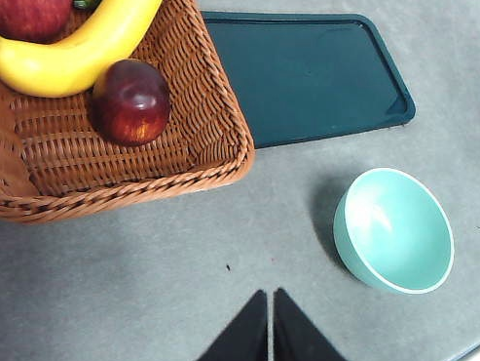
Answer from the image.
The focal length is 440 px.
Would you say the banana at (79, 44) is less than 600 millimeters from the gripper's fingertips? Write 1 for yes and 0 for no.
1
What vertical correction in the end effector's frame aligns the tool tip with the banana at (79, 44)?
60 millimeters up
